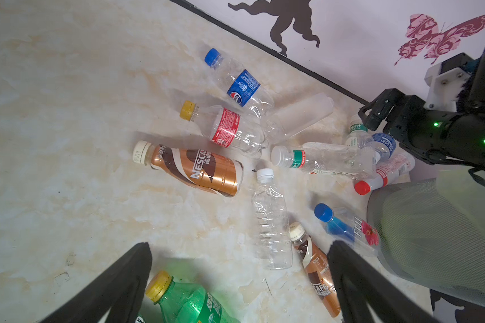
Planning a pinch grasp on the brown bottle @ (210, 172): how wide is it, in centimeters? 4.7 centimeters
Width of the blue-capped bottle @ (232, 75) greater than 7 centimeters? no
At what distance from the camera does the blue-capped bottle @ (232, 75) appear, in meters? 0.350 meters
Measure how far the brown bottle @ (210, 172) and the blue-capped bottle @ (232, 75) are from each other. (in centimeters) 17.5 centimeters
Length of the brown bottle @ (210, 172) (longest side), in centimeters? 16.1 centimeters
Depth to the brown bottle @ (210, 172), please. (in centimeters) 27.9 centimeters
